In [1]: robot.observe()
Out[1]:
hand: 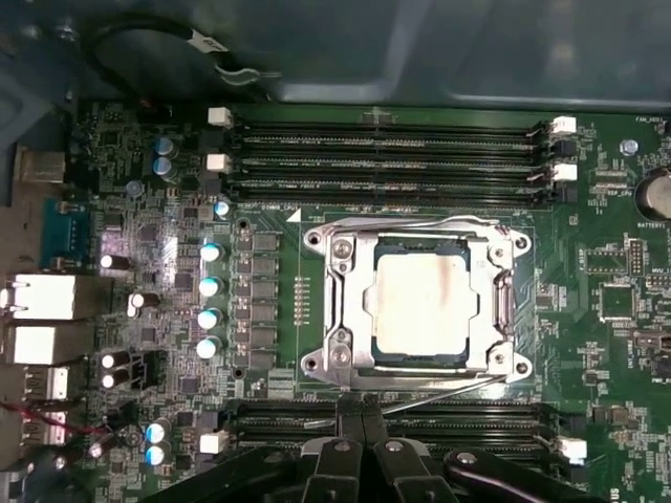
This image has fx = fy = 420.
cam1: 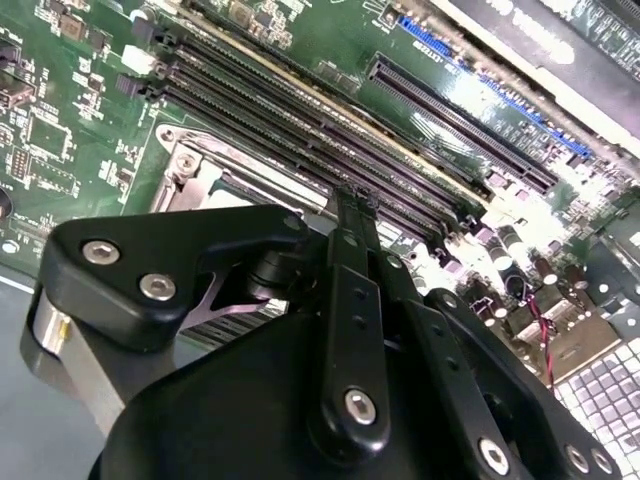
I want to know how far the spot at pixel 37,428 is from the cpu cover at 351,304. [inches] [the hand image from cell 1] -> 5.4 in
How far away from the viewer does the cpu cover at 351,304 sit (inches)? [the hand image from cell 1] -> 7.1 in
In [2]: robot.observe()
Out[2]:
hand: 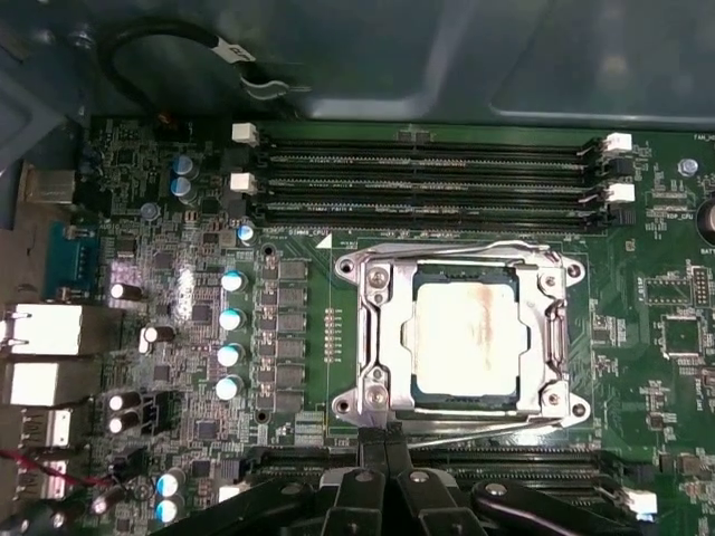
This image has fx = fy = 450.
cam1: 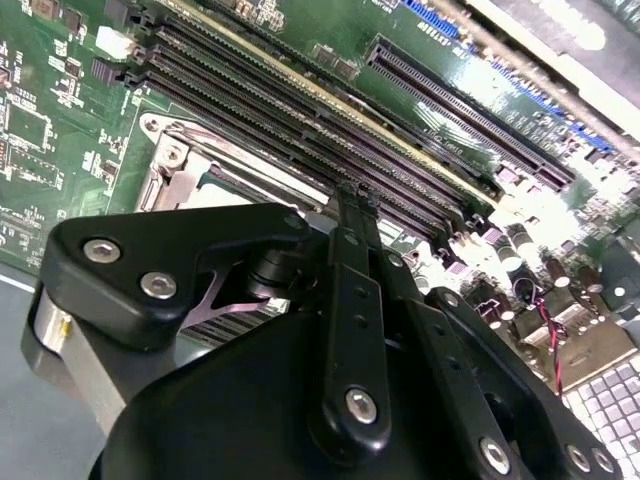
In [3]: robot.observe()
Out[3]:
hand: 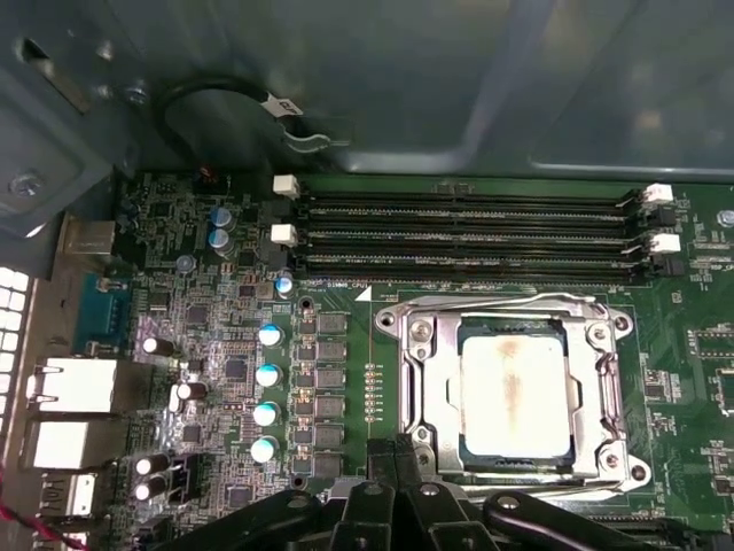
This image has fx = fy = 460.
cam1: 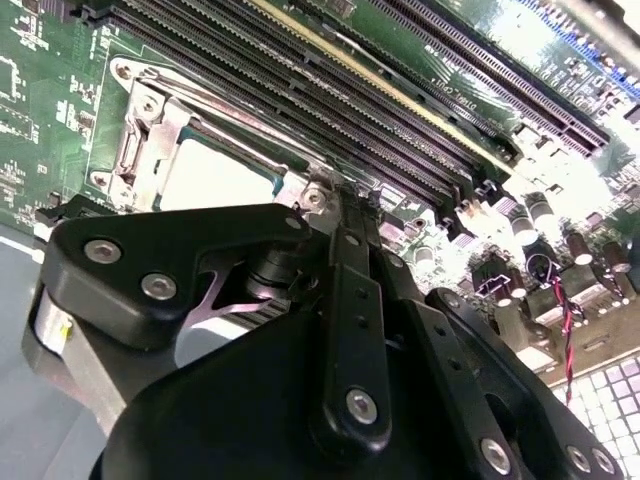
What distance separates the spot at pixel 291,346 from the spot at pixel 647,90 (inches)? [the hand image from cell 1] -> 7.5 in
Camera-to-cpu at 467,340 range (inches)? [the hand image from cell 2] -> 6.7 in
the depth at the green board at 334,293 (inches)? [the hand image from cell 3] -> 7.2 in
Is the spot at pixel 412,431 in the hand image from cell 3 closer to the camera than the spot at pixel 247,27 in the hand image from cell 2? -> no
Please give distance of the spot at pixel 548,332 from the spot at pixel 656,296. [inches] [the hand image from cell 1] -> 2.1 in
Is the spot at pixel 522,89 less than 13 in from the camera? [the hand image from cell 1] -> yes
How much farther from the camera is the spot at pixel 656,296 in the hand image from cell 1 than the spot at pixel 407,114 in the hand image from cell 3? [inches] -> 1.2 in
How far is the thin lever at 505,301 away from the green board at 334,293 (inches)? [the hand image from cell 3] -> 2.6 in
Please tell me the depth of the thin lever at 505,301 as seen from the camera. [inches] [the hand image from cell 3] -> 6.8 in
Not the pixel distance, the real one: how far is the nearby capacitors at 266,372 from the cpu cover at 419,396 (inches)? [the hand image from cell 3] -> 2.2 in
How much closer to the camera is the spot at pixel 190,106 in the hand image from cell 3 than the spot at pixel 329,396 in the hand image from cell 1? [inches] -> 1.3 in
